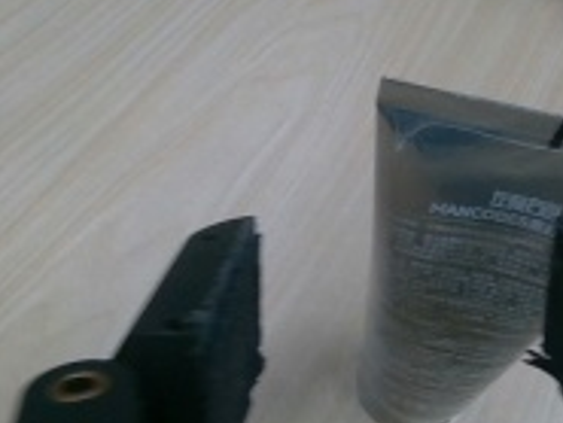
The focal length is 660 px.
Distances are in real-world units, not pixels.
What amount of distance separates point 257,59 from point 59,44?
0.290 feet

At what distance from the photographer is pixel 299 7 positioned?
0.326 m

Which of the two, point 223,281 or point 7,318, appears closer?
point 223,281

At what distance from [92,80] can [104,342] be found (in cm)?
12.2

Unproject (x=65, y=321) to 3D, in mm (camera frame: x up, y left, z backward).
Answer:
(-39, 75, -239)

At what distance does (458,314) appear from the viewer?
0.142 m

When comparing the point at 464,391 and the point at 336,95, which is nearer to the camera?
the point at 464,391

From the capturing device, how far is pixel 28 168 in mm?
273

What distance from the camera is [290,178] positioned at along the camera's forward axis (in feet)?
0.895

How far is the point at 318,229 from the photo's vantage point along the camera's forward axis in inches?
10.25

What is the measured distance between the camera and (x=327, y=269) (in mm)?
251

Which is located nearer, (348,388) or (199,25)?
(348,388)

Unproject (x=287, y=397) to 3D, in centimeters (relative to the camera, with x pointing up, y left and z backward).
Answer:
(-6.4, -0.3, -22.5)

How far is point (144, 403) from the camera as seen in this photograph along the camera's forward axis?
7.3 cm

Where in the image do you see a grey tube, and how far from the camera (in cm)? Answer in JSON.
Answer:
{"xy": [473, 263], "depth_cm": 12.1}

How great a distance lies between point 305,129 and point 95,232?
9.6cm

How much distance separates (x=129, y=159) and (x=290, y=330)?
3.87 inches

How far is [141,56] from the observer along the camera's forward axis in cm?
30.6
